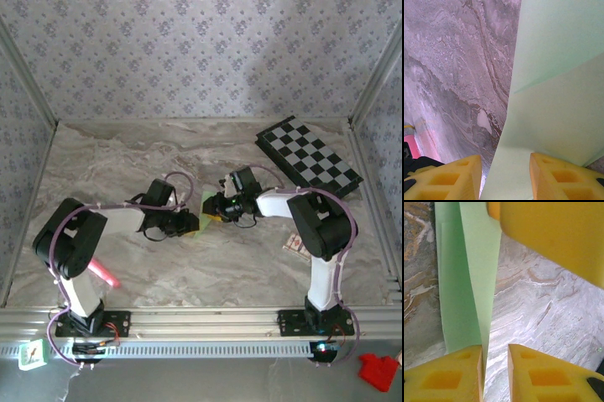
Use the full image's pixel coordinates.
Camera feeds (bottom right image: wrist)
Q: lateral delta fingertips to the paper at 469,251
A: Maybe 1.2 cm left.
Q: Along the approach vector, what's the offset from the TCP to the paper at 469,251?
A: The paper at 469,251 is 2.6 cm ahead.
